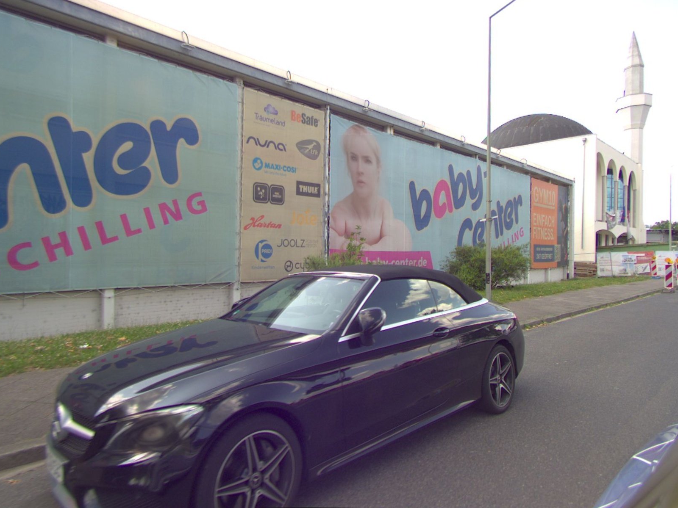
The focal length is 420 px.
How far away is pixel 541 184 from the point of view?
2986cm

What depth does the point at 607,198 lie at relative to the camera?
4178 centimetres

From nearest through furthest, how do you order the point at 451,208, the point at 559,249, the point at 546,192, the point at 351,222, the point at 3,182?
the point at 3,182
the point at 351,222
the point at 451,208
the point at 546,192
the point at 559,249

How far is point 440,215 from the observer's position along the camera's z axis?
68.7 ft

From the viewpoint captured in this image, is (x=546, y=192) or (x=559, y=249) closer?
(x=546, y=192)

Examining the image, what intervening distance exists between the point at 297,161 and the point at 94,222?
689cm

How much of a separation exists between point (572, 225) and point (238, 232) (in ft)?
99.1

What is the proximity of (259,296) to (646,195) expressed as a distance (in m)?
62.1

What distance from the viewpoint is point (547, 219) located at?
3078cm

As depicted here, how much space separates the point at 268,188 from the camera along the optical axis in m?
13.7

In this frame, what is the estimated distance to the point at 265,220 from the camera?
13618mm

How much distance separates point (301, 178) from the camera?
1464cm

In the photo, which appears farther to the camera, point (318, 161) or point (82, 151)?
point (318, 161)

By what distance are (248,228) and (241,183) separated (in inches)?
53.9

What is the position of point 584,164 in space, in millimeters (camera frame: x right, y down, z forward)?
(21660, -7602, 38908)

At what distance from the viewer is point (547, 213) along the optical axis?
30774 millimetres

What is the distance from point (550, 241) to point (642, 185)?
28340 millimetres

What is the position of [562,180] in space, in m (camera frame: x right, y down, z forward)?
(16.82, -5.38, 33.16)

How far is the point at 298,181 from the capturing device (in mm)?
14749

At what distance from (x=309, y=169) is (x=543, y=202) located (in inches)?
846

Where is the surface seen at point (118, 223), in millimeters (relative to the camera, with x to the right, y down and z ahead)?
(-5619, -738, 10328)

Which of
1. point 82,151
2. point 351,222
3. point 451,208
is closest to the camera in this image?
point 82,151

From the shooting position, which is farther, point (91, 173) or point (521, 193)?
point (521, 193)
